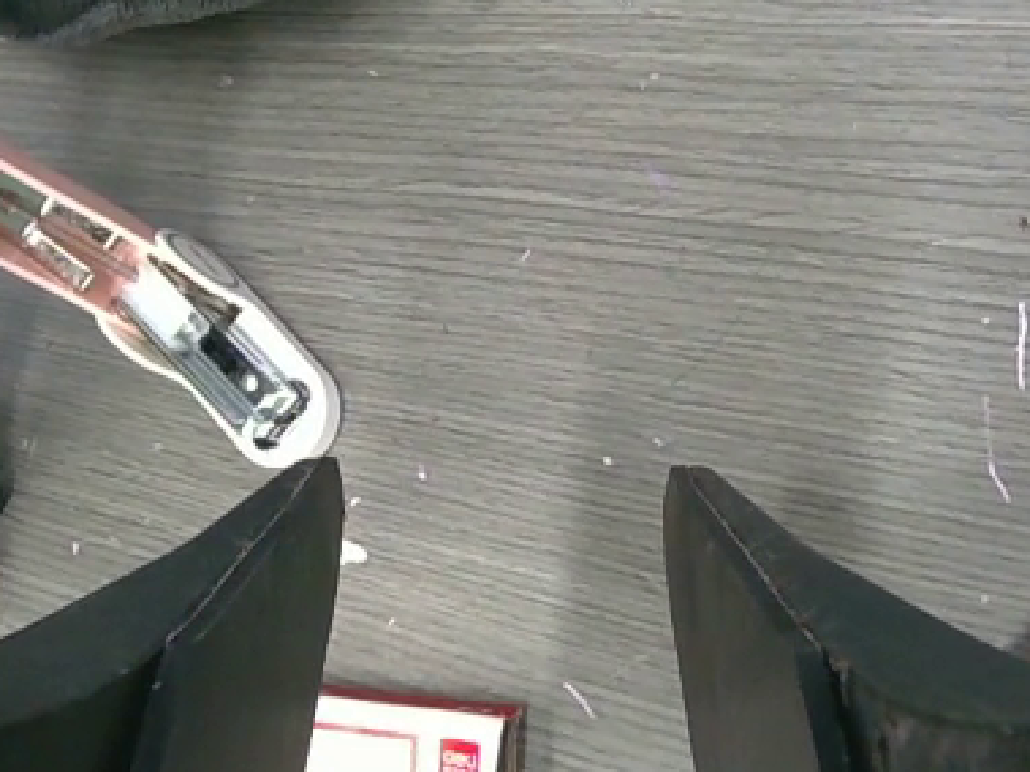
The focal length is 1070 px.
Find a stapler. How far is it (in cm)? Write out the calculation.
Pixel: (169, 305)
Edges: (98, 325), (165, 229)
Size in the image = sqrt((165 - 98)^2 + (325 - 229)^2) = 117 px
Physical size ≈ 2.9 cm
Depth = focal length * physical size / size in the image = 1070 * 2.9 / 117 = 26.5 cm
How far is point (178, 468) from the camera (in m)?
0.273
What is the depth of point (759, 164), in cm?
22.8
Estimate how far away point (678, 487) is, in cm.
14.0
